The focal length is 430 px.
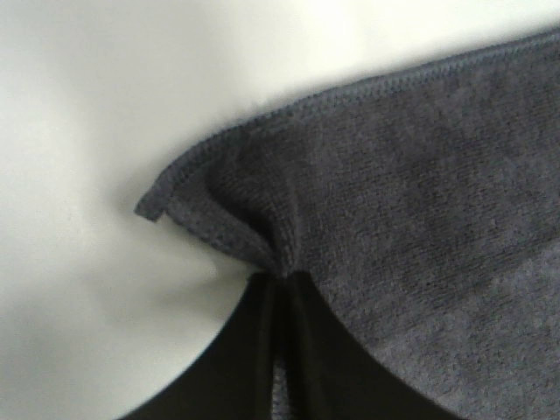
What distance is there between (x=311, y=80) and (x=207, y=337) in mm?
82

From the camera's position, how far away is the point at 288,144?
0.420 feet

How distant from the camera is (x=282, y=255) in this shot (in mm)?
123

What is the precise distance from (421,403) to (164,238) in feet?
0.27

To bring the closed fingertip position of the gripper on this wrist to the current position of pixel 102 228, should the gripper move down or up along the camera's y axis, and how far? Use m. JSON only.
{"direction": "up", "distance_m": 0.021}

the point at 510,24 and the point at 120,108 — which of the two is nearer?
the point at 120,108

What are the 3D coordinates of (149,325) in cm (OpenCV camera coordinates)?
(-3.7, 3.8, 12.3)

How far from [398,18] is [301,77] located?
0.04 m

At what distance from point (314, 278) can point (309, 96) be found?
2.16 inches

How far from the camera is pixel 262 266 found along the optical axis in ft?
0.41

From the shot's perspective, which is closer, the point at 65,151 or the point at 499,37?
the point at 65,151

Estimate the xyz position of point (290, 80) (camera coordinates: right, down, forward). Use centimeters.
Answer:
(0.4, -3.2, 12.7)

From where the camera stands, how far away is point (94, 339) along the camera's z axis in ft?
0.39

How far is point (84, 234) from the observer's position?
0.12 meters

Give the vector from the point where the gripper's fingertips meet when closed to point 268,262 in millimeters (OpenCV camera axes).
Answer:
(-3, -11, 3)

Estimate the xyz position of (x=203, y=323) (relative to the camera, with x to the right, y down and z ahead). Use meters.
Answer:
(-0.022, 0.039, 0.127)

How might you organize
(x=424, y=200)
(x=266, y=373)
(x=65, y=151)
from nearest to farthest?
(x=266, y=373), (x=65, y=151), (x=424, y=200)

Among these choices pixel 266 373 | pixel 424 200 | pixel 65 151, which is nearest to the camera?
pixel 266 373

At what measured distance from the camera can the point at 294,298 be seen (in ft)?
0.33

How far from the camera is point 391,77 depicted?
13.6 cm

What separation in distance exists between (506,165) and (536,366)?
7.4 cm

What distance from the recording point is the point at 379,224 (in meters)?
0.14

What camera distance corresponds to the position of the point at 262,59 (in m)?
0.12

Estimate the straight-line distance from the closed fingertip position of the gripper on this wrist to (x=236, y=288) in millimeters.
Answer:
15

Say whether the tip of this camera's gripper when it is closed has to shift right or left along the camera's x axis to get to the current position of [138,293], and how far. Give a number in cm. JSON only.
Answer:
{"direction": "left", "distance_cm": 3.9}

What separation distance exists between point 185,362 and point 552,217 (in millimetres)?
135

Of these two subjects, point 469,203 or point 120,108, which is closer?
point 120,108
